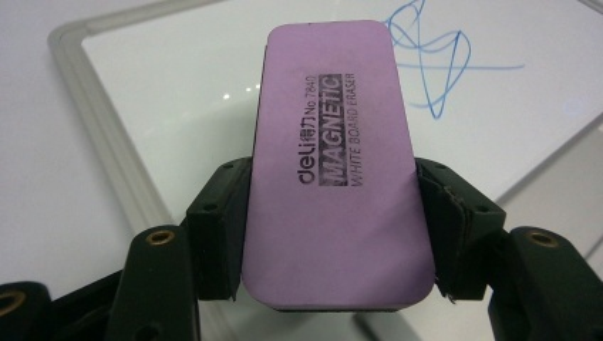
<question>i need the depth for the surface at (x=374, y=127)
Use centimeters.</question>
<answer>9.7 centimeters</answer>
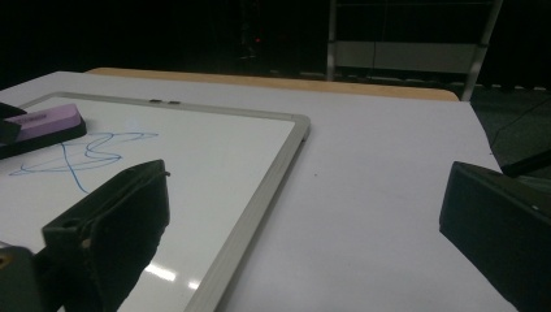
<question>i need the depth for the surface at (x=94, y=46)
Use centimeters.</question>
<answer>107.3 centimeters</answer>
